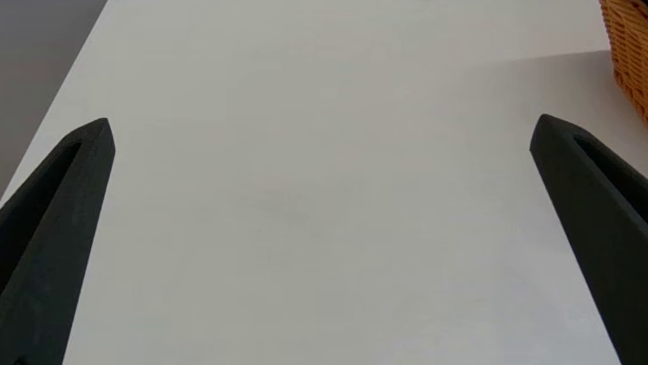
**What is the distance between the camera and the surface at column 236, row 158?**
43.3 cm

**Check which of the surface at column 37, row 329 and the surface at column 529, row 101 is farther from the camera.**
the surface at column 529, row 101

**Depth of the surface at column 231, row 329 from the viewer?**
32.2 cm

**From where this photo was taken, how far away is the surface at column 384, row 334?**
31.4 cm

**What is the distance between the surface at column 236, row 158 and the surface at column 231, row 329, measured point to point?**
15.2 cm

